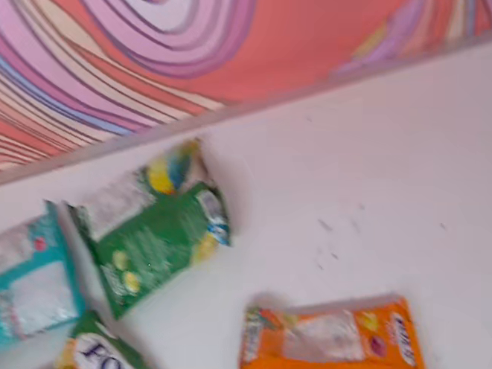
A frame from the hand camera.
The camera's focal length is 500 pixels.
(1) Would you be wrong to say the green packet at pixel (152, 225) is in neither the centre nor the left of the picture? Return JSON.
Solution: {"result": "yes"}
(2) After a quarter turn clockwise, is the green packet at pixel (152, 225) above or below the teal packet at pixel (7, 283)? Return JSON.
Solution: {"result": "below"}
